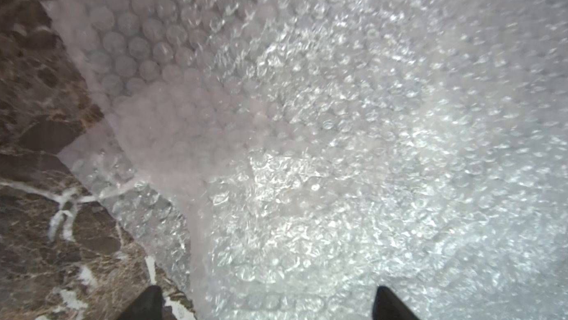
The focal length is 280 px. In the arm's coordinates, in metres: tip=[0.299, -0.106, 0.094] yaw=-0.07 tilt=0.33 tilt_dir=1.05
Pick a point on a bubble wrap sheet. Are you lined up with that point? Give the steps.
Bubble wrap sheet: at (375, 85)
Where the gripper would land: (248, 206)
Offset right in the image ≈ 0.078 m
Offset up in the image ≈ 0.071 m
Image right, in the arm's axes = (cos(yaw), sin(yaw)) = (cos(-0.07), sin(-0.07)) = (0.998, -0.070)
Image up, in the arm's axes = (-sin(yaw), cos(yaw)) = (0.070, 0.998)
Move = offset right * image right + offset up * image up = 0.078 * (0.998, -0.070) + 0.071 * (0.070, 0.998) = (0.083, 0.065) m
Target = tip + move = (0.299, -0.106) + (0.083, 0.065) = (0.382, -0.041) m
Distance to move = sqrt(0.083^2 + 0.065^2) = 0.105 m
Lined up (within 0.02 m)? 0.105 >= 0.02, so no
